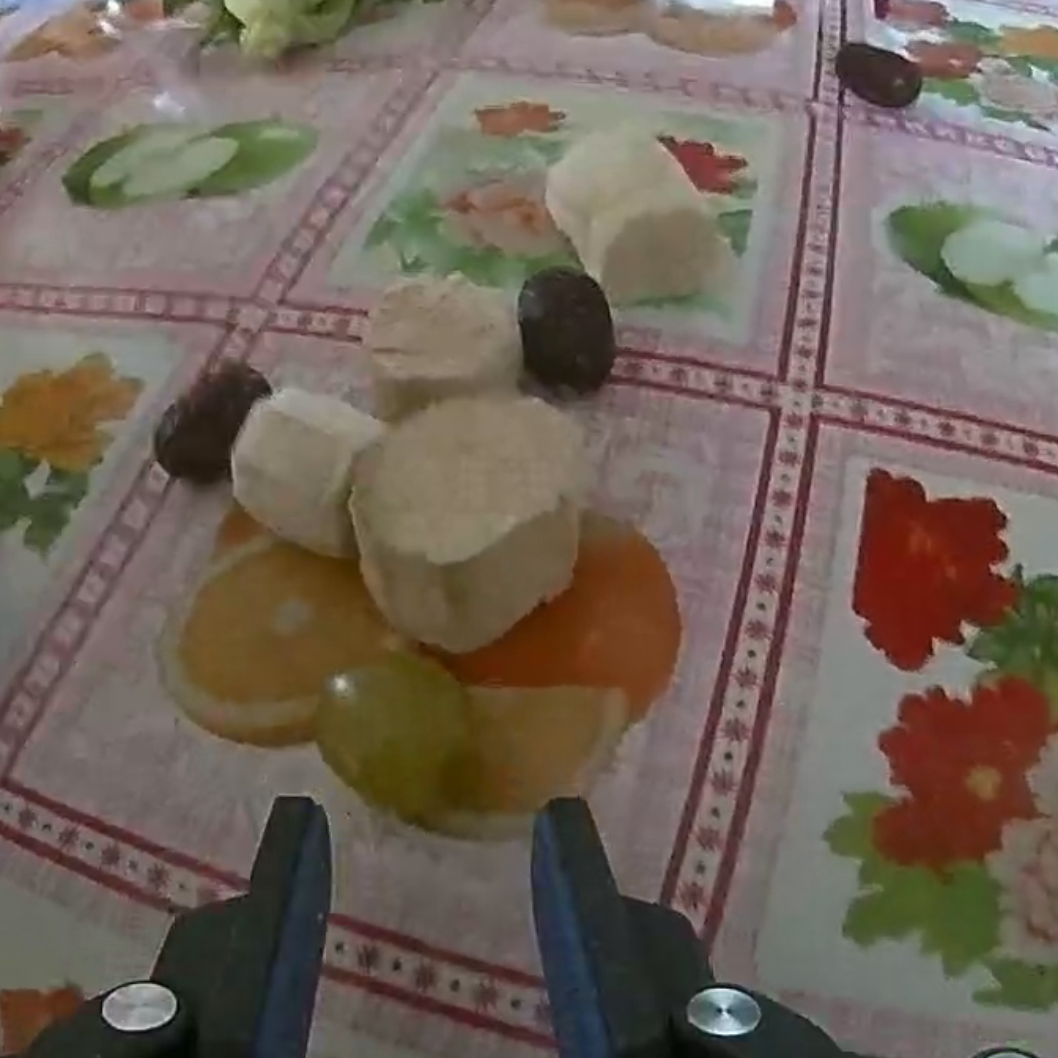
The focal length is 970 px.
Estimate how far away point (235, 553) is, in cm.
18.0
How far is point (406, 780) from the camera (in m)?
0.141
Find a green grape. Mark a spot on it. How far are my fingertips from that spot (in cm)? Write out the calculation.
Where the fingertips would meet: pixel (427, 844), depth ≈ 12.9 cm
Green grape: pixel (397, 734), depth ≈ 14.1 cm
Ahead = object depth − fingertip depth = 14.1 − 12.9 = 1.2 cm
Right of the fingertips ≈ -0.4 cm
Down from the fingertips ≈ -1.3 cm
Distance = √(ahead² + right² + down²) = √(1.2² + (-0.4)² + (-1.3)²) = 1.8 cm
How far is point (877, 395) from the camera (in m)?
0.175
